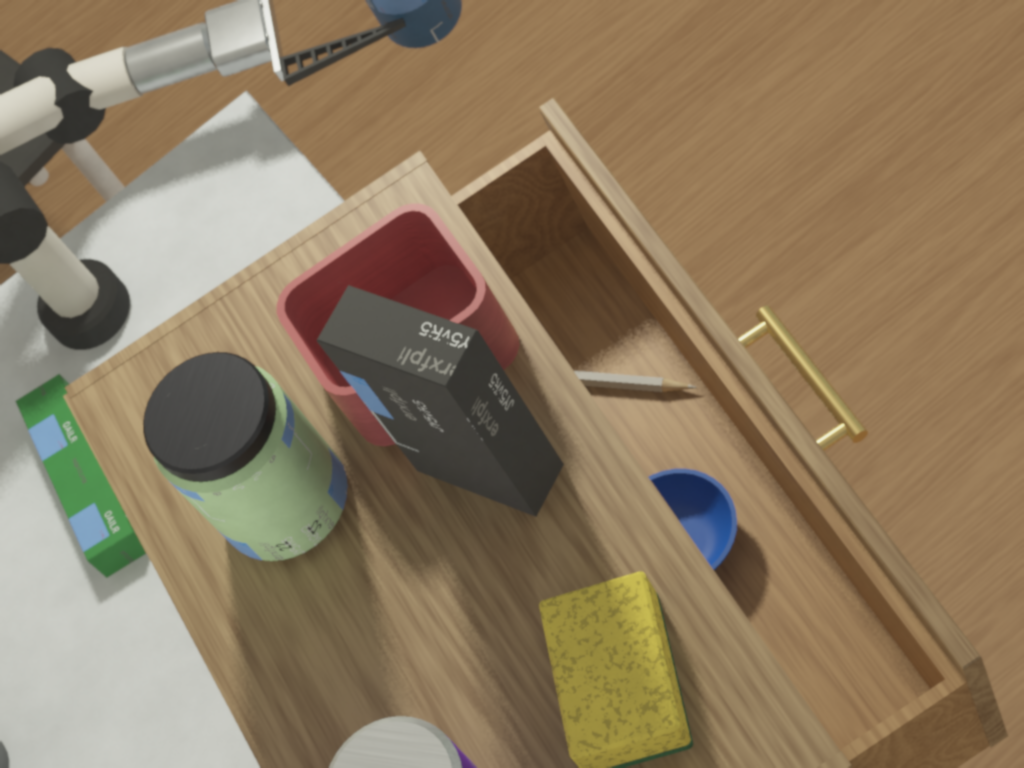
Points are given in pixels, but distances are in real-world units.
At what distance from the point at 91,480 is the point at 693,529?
2.186 ft

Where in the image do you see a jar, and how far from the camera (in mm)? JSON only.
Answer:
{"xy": [244, 456], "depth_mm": 1269}

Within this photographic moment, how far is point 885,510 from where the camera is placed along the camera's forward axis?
262.4cm

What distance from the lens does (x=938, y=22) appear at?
290.2cm

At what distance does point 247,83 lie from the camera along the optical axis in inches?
125.47

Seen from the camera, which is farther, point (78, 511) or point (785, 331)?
point (78, 511)

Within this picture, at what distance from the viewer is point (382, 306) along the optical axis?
1.228m

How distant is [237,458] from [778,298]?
1600 millimetres

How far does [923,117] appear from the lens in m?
2.845

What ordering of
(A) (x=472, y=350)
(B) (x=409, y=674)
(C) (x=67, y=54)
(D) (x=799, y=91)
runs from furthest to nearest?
1. (D) (x=799, y=91)
2. (C) (x=67, y=54)
3. (B) (x=409, y=674)
4. (A) (x=472, y=350)

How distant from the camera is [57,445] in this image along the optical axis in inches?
77.18

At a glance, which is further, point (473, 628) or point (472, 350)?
point (473, 628)

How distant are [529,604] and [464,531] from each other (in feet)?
0.208

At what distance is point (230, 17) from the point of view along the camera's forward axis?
2.009 metres

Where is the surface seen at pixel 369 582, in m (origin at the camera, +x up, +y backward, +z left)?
(-0.115, -1.346, 0.082)

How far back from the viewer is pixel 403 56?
3.128 metres

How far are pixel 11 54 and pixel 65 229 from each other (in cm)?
33.7

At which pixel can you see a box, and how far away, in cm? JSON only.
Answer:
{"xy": [442, 399], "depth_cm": 121.5}

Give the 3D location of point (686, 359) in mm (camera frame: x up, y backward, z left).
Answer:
(16, -1512, -113)
